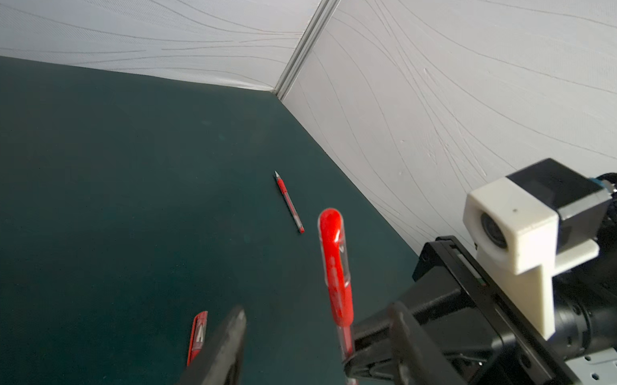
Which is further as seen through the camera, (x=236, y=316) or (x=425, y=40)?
(x=425, y=40)

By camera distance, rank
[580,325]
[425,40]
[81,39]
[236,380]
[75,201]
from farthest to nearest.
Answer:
[425,40] → [81,39] → [75,201] → [580,325] → [236,380]

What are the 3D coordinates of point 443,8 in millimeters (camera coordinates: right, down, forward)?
(296, -377, 548)

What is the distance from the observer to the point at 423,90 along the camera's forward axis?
0.604m

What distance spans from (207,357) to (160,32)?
0.569 metres

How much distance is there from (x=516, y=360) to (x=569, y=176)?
0.318 feet

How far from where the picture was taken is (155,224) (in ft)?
1.100

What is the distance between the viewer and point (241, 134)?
55.9 cm

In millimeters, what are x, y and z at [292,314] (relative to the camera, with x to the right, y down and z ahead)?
(-20, 146, 362)

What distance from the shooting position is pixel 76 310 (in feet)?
0.811

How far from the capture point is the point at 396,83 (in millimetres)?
638

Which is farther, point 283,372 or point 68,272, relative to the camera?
point 283,372

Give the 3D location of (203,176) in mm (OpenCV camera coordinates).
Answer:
(-165, -26, 427)

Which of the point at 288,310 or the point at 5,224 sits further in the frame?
the point at 288,310

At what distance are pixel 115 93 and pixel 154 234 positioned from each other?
0.259 meters

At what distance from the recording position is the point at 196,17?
50.2 centimetres

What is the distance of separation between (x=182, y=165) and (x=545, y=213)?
428 millimetres

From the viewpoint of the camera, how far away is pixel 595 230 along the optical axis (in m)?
0.125

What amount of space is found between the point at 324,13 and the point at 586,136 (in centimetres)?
63.5

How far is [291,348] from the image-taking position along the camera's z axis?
1.088ft

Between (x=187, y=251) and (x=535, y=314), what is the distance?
33.1 cm

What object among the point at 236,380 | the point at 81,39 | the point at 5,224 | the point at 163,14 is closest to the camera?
the point at 236,380

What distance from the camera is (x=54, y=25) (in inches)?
14.81
